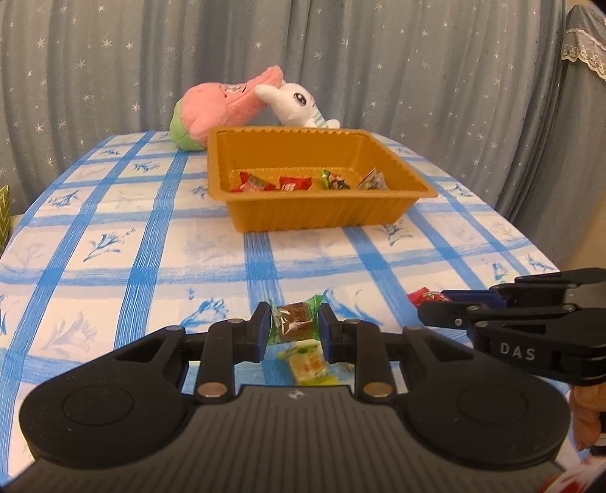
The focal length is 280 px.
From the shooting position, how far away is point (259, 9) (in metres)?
0.50

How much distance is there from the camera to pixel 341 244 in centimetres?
31.3

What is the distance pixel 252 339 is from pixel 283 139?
0.38m

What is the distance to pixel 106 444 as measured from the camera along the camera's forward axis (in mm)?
35

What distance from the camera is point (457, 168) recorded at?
1.03 meters

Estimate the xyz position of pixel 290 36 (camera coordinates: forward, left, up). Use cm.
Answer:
(58.9, 1.3, 52.0)

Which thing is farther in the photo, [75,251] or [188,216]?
[188,216]

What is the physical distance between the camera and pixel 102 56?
0.49 m

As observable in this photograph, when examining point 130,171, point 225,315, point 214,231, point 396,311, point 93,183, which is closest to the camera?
point 225,315

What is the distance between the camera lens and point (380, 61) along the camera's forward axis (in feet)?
2.30

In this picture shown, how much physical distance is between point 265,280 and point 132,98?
0.66 metres

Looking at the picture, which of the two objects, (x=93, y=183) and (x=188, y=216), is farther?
(x=93, y=183)

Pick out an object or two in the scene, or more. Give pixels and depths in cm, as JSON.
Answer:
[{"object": "blue-checked cloth", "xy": [133, 246], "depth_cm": 26.7}, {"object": "yellow wrapped candy", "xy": [308, 365], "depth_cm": 17.6}, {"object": "white rabbit plush", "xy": [299, 104], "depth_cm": 46.6}, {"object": "pink plush", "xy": [224, 110], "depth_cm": 45.5}, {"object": "orange tray", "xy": [250, 212], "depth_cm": 28.2}, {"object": "green-and-brown wrapped candy", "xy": [294, 320], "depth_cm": 14.2}]

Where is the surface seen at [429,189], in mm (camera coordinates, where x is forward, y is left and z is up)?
(321, -167, 62)

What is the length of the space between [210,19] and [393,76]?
56.8 cm

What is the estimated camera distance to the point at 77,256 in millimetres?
239

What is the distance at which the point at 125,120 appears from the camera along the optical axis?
0.62 m

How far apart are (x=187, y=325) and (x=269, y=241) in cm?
13.3
